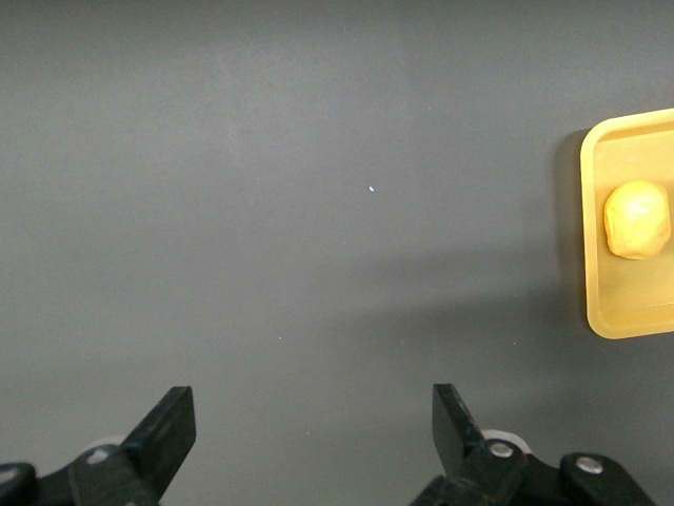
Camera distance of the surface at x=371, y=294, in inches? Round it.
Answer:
About 20 inches from the camera.
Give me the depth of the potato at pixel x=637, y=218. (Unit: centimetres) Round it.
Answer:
About 45 centimetres from the camera.
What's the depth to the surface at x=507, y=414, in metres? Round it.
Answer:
I'd say 0.55 metres.
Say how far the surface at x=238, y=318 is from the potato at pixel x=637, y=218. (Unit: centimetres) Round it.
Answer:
I get 49 centimetres.
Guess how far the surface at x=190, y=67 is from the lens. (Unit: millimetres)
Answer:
Roughly 472 millimetres.
